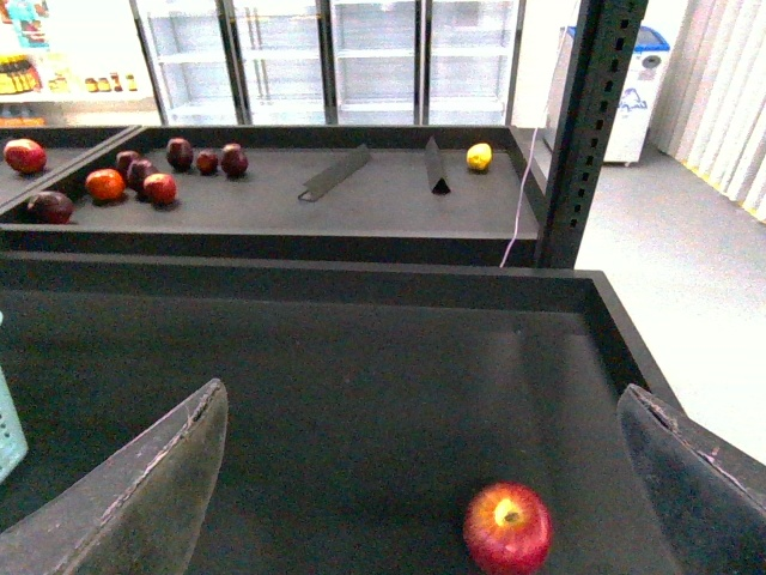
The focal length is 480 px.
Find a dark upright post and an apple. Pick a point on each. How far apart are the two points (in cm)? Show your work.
Dark upright post: pixel (587, 132), depth ≈ 65.4 cm
Apple: pixel (506, 527), depth ≈ 41.7 cm
Difference across the image ≈ 46.2 cm
Depth difference = 65.4 − 41.7 = 23.7 cm
Distance = √(difference across the image² + depth difference²) = √(46.2² + 23.7²) = 51.9 cm
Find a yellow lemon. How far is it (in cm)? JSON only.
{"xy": [479, 155], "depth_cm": 132.2}
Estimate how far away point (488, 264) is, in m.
0.883
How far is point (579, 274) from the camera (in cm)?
77.1
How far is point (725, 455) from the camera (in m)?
0.076
